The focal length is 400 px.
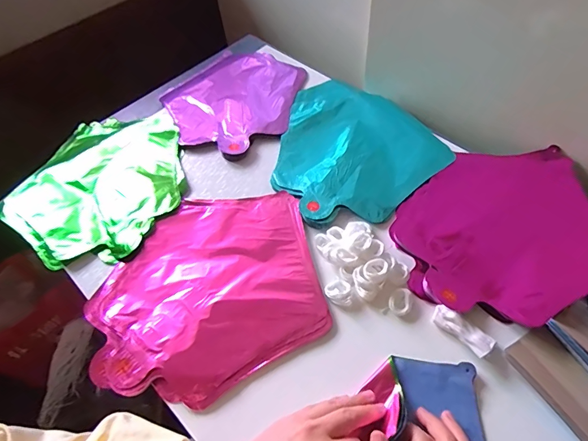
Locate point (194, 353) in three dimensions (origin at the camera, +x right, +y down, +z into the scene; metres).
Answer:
(-0.102, 0.136, 0.405)

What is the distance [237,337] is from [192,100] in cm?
40.6

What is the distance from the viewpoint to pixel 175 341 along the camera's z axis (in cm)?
40.8

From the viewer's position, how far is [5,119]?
0.944m

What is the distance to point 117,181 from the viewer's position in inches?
21.89

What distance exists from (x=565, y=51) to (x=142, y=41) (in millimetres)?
880

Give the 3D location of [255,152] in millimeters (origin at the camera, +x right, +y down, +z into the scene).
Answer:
(-56, -97, 569)

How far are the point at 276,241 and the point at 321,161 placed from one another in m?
0.143

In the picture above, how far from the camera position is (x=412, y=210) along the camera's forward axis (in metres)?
0.495

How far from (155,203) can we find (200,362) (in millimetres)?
218

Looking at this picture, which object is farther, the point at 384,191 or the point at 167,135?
the point at 167,135

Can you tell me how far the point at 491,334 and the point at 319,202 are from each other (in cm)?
23.9

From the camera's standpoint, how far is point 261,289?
442 mm

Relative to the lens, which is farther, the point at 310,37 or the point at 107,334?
the point at 310,37

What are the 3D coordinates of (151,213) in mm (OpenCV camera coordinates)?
(-182, -9, 505)

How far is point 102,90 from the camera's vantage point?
1035mm

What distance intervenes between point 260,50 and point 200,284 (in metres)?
0.468

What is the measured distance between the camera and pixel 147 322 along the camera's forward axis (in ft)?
1.396

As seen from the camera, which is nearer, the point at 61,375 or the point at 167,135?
the point at 167,135

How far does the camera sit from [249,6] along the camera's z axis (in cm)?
112.5

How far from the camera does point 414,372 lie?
0.386m

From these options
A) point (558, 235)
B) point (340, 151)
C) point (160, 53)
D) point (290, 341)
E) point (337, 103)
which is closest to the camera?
point (290, 341)

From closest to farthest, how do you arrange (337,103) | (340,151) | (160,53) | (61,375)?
(340,151) → (337,103) → (61,375) → (160,53)
